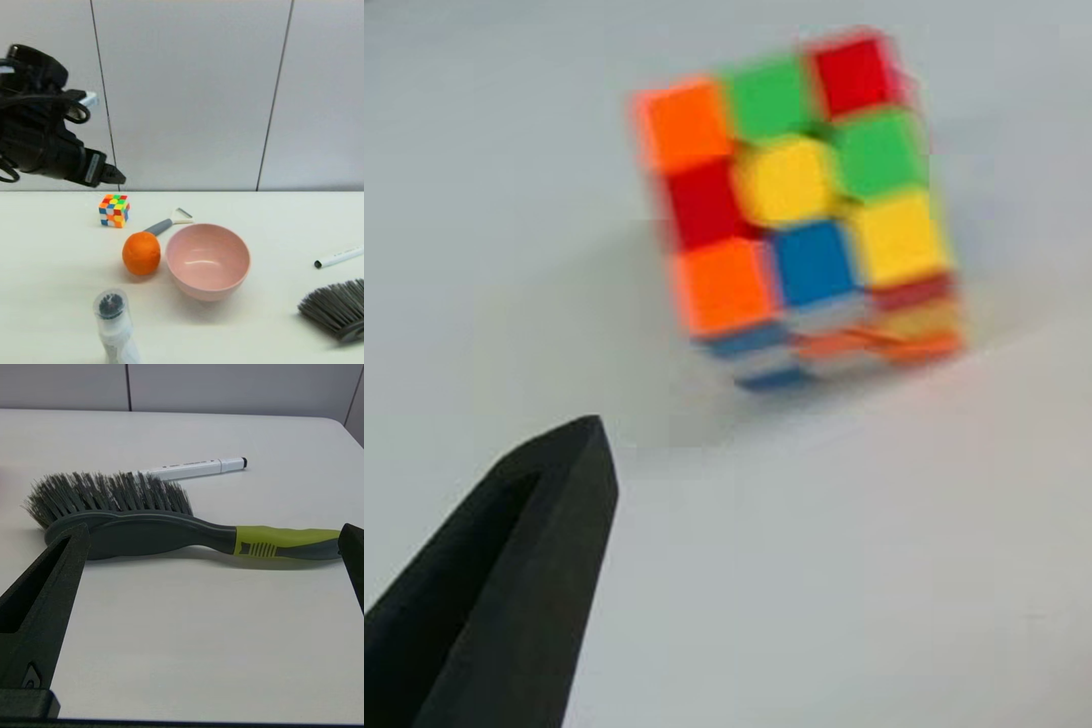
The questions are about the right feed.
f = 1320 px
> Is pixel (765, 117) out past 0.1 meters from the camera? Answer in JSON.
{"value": true}
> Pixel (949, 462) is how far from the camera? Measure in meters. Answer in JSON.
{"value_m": 0.321}
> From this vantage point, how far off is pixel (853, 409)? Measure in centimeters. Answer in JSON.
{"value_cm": 33.0}
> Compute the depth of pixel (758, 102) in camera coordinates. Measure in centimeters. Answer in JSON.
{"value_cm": 29.5}
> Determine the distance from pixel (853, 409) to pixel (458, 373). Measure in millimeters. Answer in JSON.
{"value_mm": 103}
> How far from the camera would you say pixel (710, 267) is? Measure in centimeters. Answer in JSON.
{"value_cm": 28.7}
